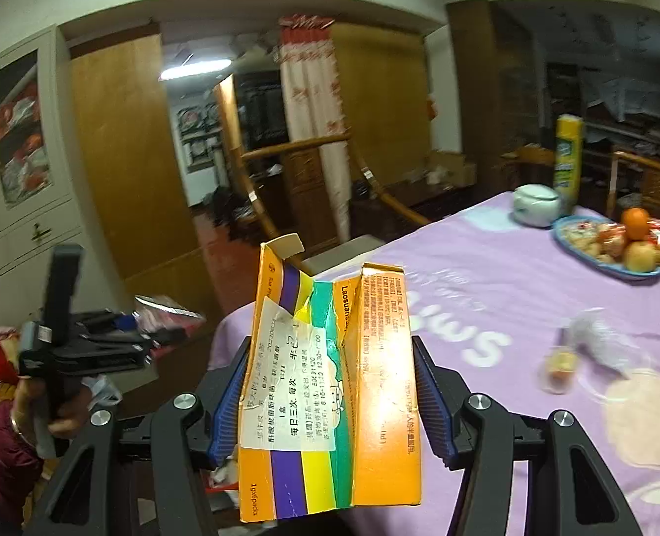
The camera depth at the surface at (104, 343) is 20 cm.
The camera depth at the surface at (431, 192) is 216 cm.
The camera depth at the surface at (130, 169) is 129 cm.
The camera depth at the surface at (295, 100) is 166 cm.
The camera depth at the surface at (138, 42) is 103 cm.
The camera depth at the surface at (493, 140) is 208 cm.
Looking through the camera, the surface at (344, 272) is about 53 cm away.
